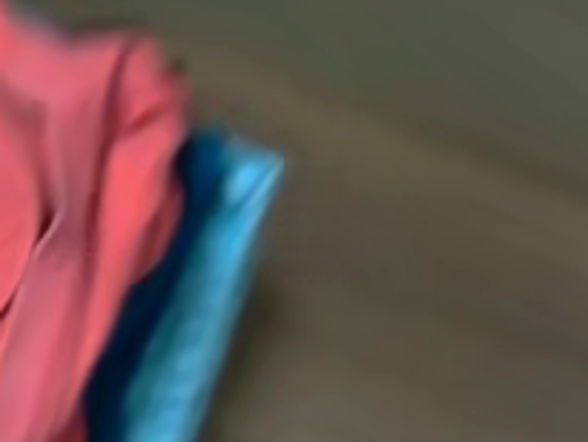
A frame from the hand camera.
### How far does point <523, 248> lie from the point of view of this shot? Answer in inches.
19.5 in.

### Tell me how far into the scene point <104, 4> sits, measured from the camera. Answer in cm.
47.9 cm.

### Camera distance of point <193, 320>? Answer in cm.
32.8 cm.

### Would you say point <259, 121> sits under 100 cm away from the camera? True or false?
True.

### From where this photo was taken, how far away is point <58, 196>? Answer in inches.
10.1 in.

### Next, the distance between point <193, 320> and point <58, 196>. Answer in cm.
8.8 cm.

